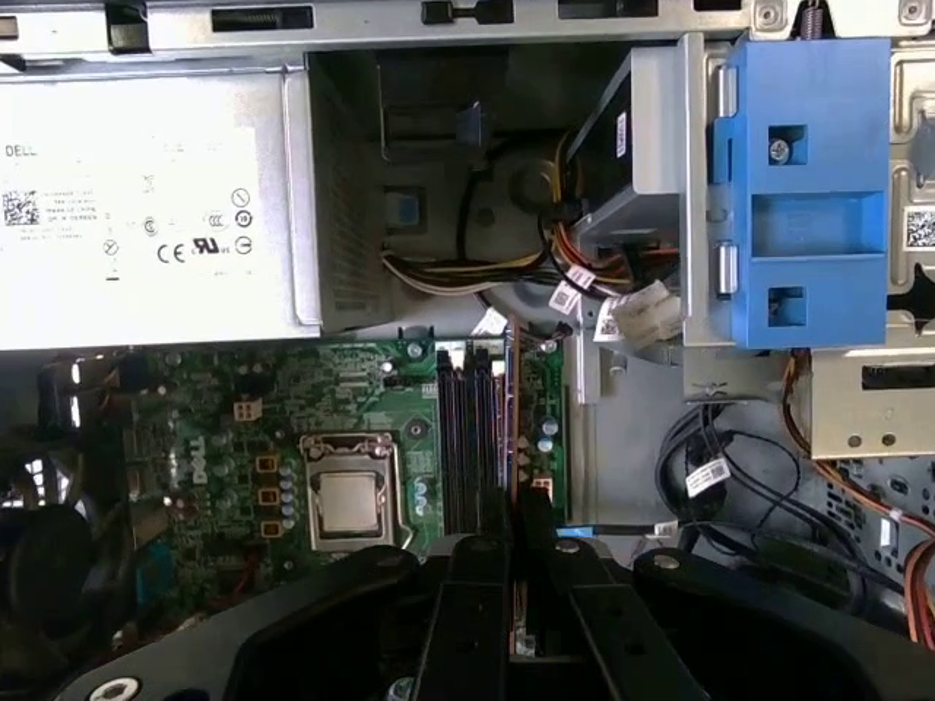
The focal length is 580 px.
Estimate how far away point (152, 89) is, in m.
0.163
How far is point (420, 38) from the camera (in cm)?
15.4
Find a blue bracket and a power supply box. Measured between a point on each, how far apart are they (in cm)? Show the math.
Blue bracket: at (804, 146), depth ≈ 15.5 cm
Power supply box: at (193, 200), depth ≈ 16.6 cm
Gap across the image ≈ 17.1 cm
Depth gap = 16.6 − 15.5 = 1.1 cm
Straight-line distance = √(gap across the image² + depth gap²) = √(17.1² + 1.1²) = 17.1 cm
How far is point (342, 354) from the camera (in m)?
0.314
